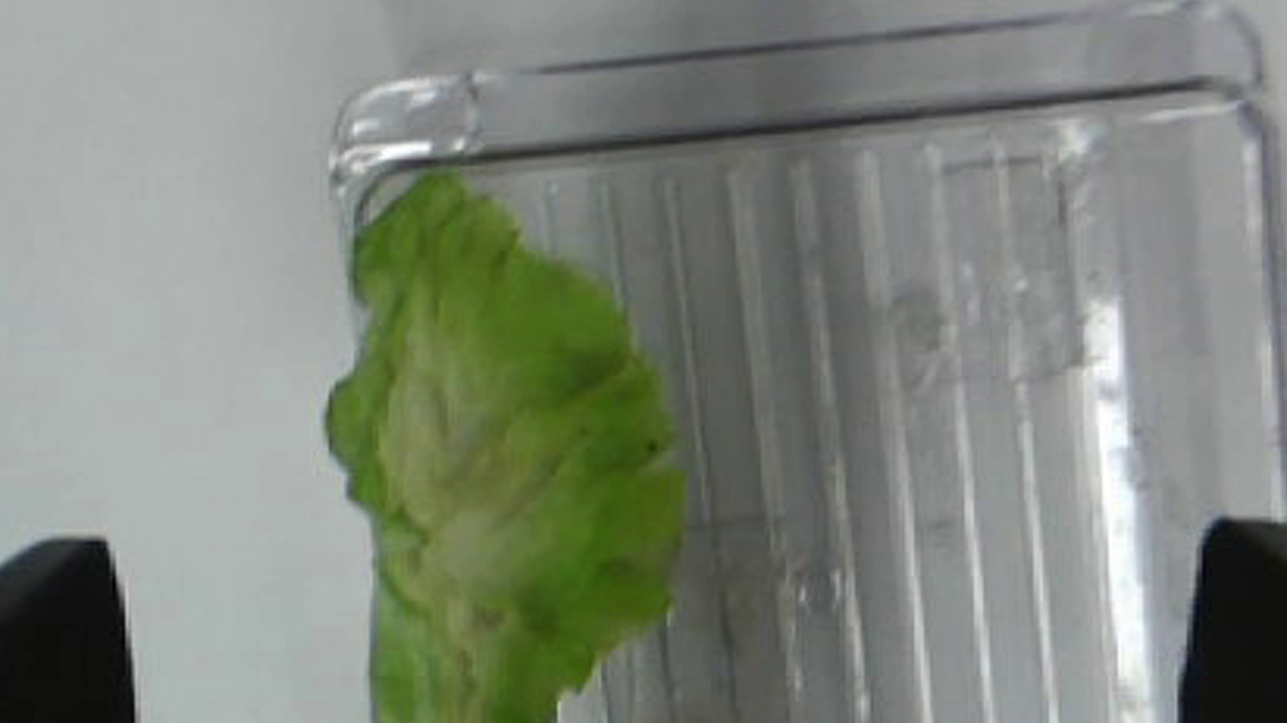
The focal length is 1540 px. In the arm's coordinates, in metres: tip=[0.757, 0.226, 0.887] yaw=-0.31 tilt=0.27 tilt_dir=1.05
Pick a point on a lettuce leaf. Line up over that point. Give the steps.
Lettuce leaf: at (496, 424)
Going straight down, the gripper lands at: (588, 338)
Gap right in the image ≈ -0.015 m
Gap up in the image ≈ -0.012 m
Image right, in the arm's axes = (cos(yaw), sin(yaw)) = (cos(-0.31), sin(-0.31)) = (0.952, -0.305)
Image up, in the arm's axes = (-sin(yaw), cos(yaw)) = (0.305, 0.952)
Move = gap right · image right + gap up · image up = -0.015 · (0.952, -0.305) + (-0.012) · (0.305, 0.952) = (-0.018, -0.007) m
Target = tip + move = (0.757, 0.226) + (-0.018, -0.007) = (0.739, 0.219) m
Length of the move = √((-0.018)² + (-0.007)²) = 0.019 m
Lined up already (within 0.02 m)? 0.019 < 0.02, so yes
